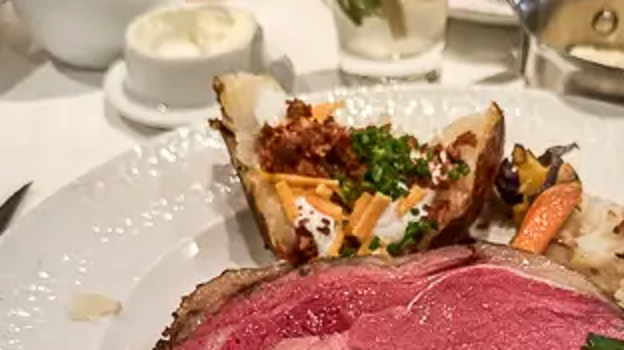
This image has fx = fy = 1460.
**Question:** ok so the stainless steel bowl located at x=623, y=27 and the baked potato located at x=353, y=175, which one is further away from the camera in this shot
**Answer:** the stainless steel bowl

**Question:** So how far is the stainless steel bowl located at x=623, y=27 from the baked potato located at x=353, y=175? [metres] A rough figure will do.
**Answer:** 0.14 metres

